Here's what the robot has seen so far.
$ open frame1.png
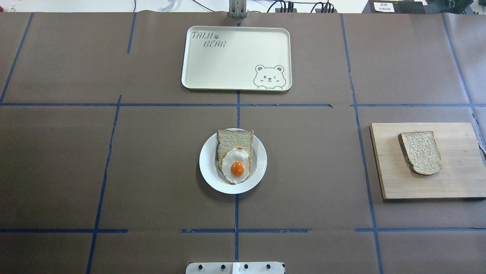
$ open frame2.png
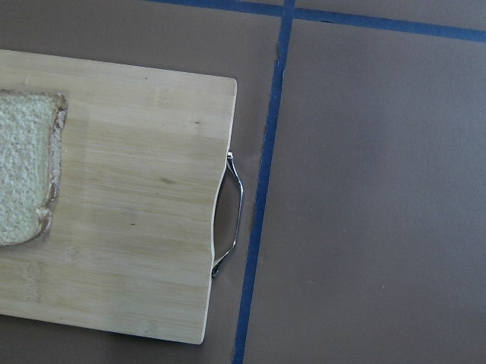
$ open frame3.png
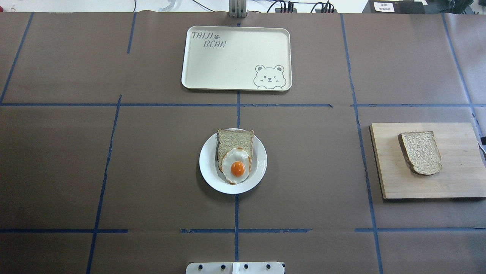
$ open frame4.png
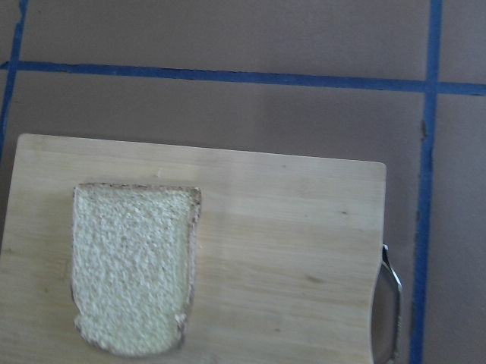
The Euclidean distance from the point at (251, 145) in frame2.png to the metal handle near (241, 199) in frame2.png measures forty-nine millimetres.
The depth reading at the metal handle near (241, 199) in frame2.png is three hundred nineteen millimetres.
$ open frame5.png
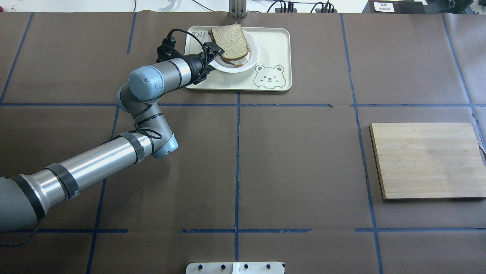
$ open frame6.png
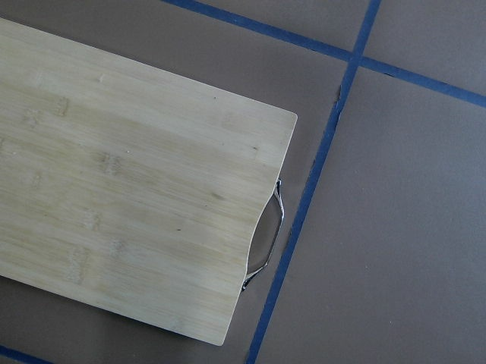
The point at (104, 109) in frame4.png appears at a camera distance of three hundred thirty-four millimetres.
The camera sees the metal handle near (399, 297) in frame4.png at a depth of two hundred seventy-seven millimetres.
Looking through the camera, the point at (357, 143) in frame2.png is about three hundred nineteen millimetres away.
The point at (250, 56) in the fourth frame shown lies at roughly three hundred twenty millimetres from the camera.
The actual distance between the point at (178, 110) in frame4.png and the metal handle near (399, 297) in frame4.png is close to two hundred forty-six millimetres.
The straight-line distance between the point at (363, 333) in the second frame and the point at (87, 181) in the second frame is two hundred eighty-three millimetres.
